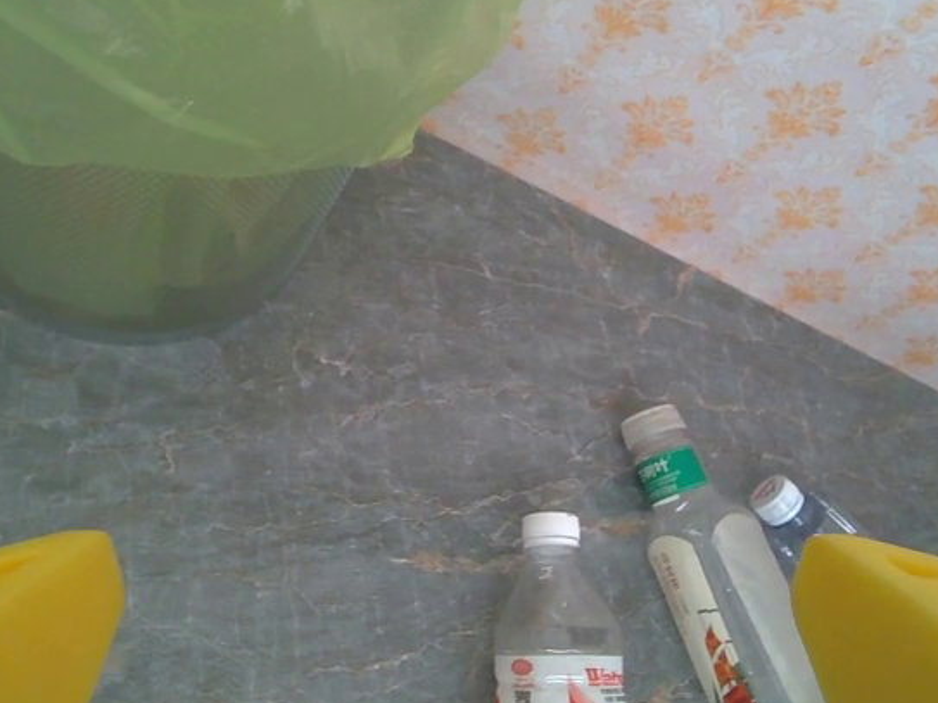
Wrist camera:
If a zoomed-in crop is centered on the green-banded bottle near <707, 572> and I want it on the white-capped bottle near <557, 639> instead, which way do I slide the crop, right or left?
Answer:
left
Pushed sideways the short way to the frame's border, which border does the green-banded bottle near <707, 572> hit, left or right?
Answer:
right
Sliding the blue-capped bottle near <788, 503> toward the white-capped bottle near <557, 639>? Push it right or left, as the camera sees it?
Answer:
left
